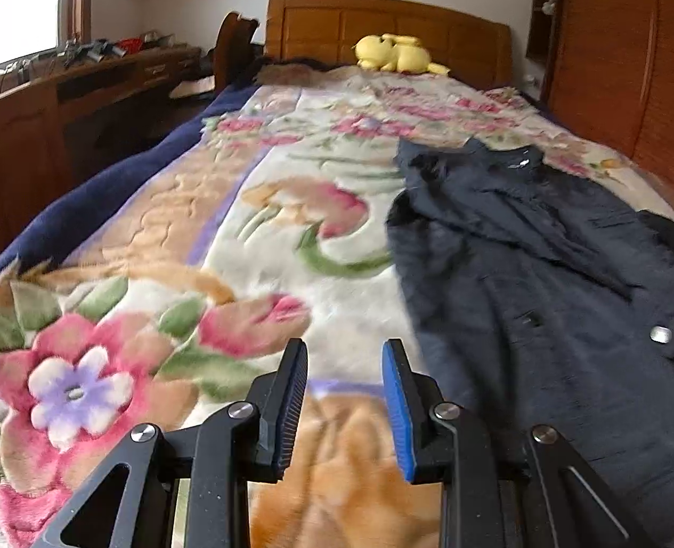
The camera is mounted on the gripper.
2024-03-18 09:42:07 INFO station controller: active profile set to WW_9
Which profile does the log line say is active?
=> WW_9
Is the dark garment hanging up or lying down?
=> The dark garment is lying spread out on the bed.
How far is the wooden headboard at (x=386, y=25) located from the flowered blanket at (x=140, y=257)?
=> 1838 millimeters.
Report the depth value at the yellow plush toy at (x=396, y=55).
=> 1332 millimeters.
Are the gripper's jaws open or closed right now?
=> open
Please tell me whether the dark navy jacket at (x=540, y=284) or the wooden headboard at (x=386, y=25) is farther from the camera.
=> The wooden headboard.
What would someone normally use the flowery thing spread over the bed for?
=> keeping warm in bed
